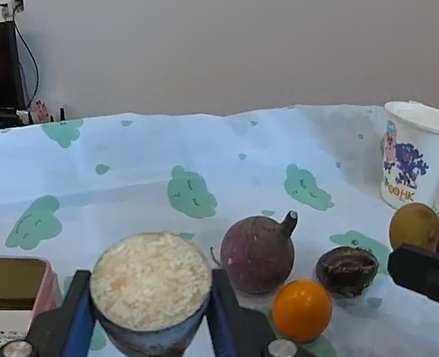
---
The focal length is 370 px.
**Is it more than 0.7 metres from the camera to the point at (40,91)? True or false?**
True.

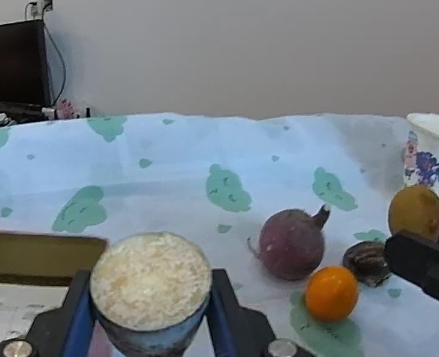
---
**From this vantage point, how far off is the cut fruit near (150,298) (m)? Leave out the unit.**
0.10

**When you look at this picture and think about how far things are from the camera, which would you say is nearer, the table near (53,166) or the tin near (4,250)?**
tin

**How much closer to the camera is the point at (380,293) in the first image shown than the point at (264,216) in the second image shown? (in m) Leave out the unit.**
0.10

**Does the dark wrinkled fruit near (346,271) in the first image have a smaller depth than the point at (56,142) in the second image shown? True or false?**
True.

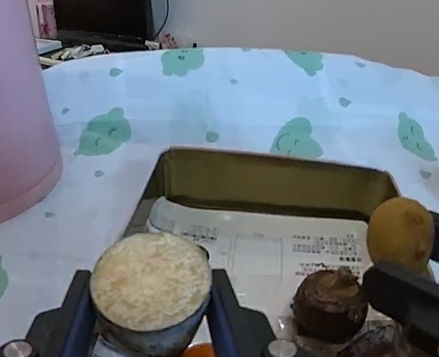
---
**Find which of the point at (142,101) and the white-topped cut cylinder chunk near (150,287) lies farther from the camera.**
point at (142,101)

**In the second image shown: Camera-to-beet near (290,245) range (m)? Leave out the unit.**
0.24

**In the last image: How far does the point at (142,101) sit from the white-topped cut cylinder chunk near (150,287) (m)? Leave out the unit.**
0.26

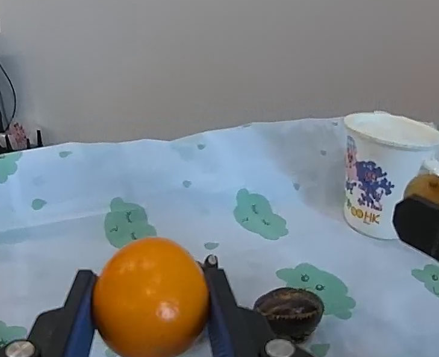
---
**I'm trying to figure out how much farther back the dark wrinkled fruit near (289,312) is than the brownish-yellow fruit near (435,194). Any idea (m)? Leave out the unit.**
0.08

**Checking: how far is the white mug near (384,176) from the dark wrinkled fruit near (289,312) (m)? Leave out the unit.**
0.15

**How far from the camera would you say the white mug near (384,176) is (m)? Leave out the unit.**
0.29

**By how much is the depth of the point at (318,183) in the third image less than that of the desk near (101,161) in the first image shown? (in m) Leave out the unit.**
0.11

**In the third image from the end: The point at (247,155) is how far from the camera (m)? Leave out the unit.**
0.40

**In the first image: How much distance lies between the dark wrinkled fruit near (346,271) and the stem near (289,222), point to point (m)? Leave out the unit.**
0.05

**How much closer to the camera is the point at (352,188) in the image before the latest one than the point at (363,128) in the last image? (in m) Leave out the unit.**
0.08

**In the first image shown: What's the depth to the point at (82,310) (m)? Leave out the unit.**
0.09

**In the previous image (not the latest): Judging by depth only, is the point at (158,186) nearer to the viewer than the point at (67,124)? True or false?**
True.

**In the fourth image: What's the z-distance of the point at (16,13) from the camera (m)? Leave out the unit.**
1.36

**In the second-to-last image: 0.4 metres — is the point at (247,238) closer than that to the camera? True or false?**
True.

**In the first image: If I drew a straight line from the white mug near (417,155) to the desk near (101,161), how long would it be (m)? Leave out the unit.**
0.31

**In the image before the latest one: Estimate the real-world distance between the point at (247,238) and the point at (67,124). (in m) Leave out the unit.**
0.21

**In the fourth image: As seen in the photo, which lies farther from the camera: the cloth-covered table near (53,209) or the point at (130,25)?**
point at (130,25)

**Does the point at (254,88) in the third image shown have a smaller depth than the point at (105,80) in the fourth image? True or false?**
True.

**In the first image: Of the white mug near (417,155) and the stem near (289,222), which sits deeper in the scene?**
white mug

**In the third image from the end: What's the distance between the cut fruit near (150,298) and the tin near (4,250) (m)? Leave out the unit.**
0.17

